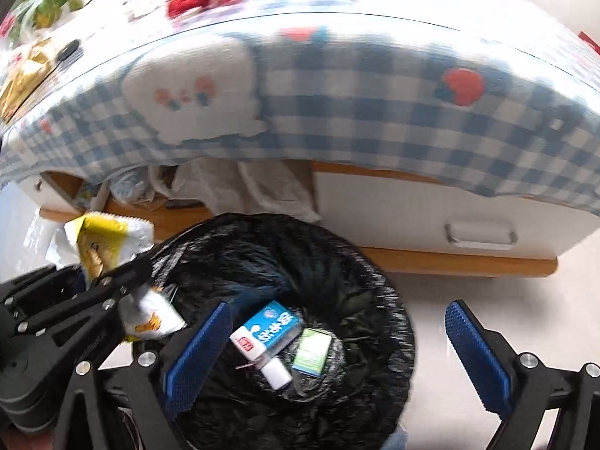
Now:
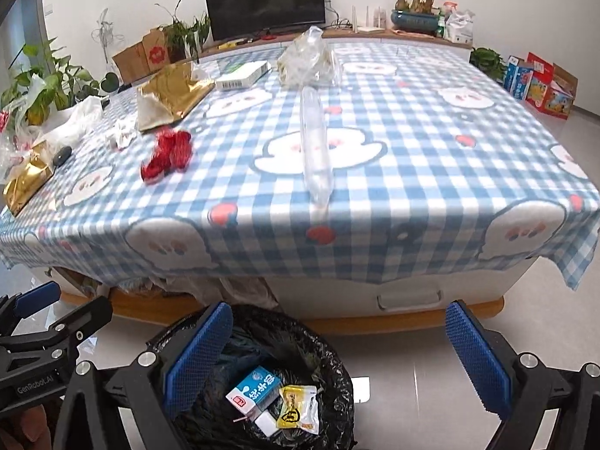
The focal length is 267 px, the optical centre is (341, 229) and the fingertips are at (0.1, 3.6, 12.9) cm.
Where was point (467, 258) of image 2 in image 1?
[587, 185]
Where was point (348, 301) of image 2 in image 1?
[408, 229]
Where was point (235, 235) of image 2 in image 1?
[320, 60]
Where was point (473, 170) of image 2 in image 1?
out of view
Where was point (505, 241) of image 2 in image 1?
out of view
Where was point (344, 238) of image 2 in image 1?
[492, 101]
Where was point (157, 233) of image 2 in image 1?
[174, 64]
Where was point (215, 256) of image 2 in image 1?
[265, 107]
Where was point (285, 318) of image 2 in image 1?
[332, 237]
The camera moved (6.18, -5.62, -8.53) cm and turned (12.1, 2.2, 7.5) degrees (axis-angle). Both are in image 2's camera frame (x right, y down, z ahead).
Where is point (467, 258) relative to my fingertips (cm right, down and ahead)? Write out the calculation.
In image 1: (587, 185)
Lens distortion: too large to triangulate
Depth by eye ~ 24.0 cm
Right of the camera ~ 12.3 cm
Down from the camera ~ 2.8 cm
Offset = (right, down, depth) - fingertips = (12.3, 2.8, 24.0) - (0.1, 3.6, 12.9) = (12.2, -0.8, 11.1) cm
Between the fingers? no
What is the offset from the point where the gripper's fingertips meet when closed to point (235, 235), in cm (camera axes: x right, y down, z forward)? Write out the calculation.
In image 1: (320, 60)
Lens distortion: too large to triangulate
Depth by eye ~ 20.2 cm
Right of the camera ~ -8.5 cm
Down from the camera ~ 0.4 cm
Offset = (right, down, depth) - fingertips = (-8.5, 0.4, 20.2) - (0.1, 3.6, 12.9) = (-8.6, -3.2, 7.3) cm
Between the fingers? no
